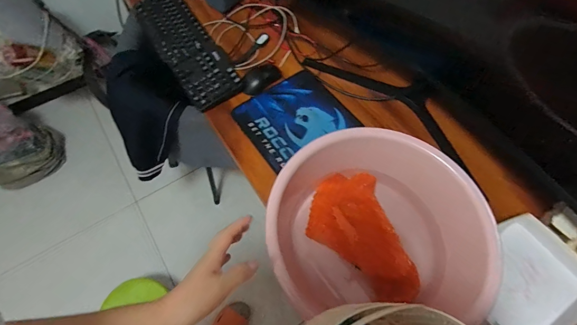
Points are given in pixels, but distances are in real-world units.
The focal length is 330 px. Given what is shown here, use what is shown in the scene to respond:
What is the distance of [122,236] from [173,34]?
937 mm

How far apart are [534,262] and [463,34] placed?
0.485 meters

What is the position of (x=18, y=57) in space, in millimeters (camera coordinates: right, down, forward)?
(-962, -374, 1087)

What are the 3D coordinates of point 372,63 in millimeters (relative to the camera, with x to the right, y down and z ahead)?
(216, -259, 851)

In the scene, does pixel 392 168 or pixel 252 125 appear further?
pixel 252 125

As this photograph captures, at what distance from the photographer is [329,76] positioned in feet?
2.781

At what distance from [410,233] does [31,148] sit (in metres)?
1.637

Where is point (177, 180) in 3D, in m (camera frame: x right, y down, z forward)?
(-0.536, 0.083, 1.542)

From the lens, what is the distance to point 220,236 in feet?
1.385

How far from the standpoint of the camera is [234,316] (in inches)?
50.57

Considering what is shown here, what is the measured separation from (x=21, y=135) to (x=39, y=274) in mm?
617

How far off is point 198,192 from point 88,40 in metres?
0.912

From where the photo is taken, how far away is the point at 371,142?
62.8 centimetres

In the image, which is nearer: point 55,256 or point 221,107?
point 221,107

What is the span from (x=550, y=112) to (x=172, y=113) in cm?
85.3

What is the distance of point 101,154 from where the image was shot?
188.0 cm

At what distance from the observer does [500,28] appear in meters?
0.697

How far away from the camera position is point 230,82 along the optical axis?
2.542ft

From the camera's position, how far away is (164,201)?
56.32 inches

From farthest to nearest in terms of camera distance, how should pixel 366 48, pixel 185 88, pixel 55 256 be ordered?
1. pixel 55 256
2. pixel 366 48
3. pixel 185 88

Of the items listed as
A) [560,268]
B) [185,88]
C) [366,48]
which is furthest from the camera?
[366,48]

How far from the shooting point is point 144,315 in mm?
353
